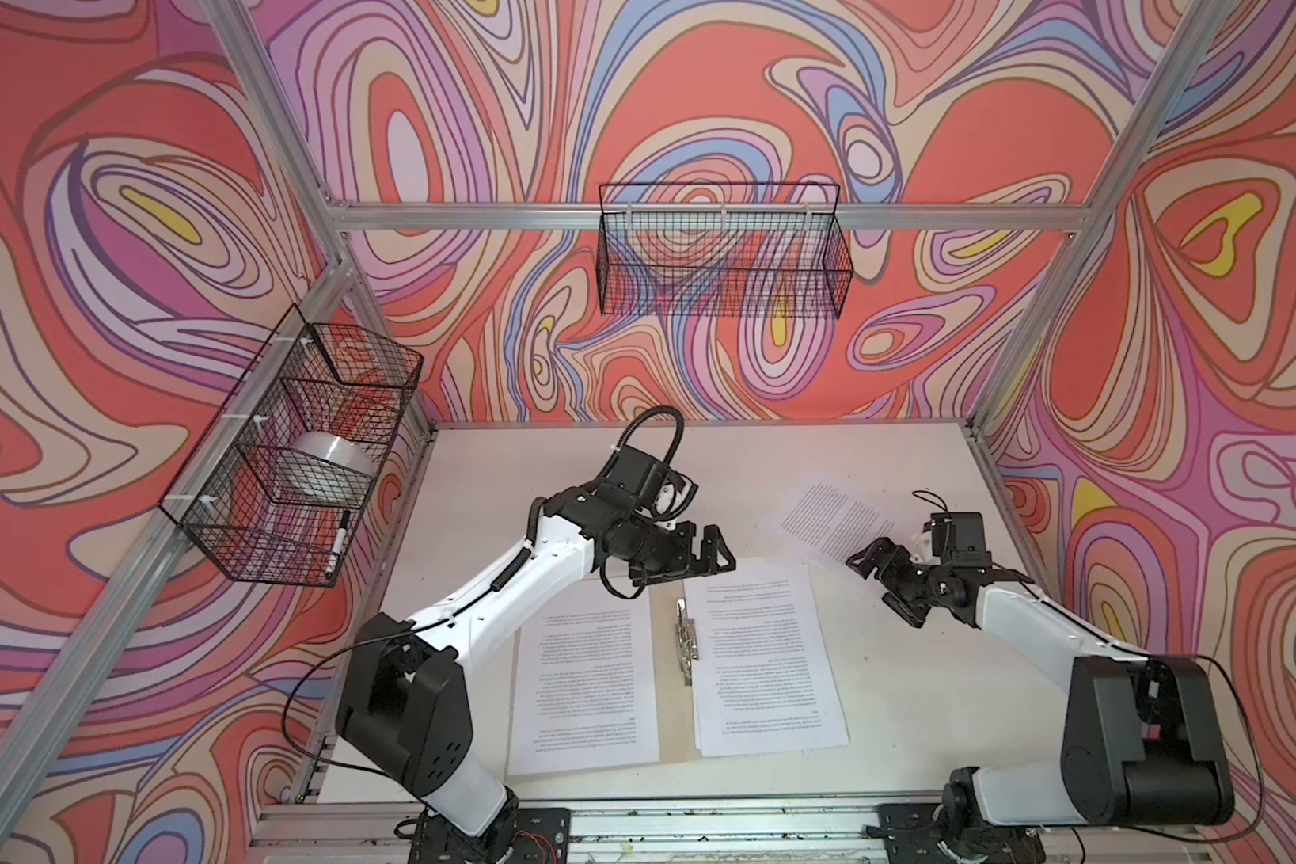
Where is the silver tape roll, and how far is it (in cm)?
(323, 467), 71.1 cm
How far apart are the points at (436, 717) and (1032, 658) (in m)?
0.543
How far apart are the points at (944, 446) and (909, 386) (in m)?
0.150
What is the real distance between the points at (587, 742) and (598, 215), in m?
0.781
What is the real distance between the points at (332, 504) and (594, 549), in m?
0.418
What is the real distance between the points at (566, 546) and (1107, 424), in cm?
86.4
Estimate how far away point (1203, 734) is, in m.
0.442
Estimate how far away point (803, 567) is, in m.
1.009
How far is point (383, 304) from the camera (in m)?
1.041
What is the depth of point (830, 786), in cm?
80.0
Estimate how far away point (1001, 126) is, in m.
0.859
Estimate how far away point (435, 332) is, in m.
1.097
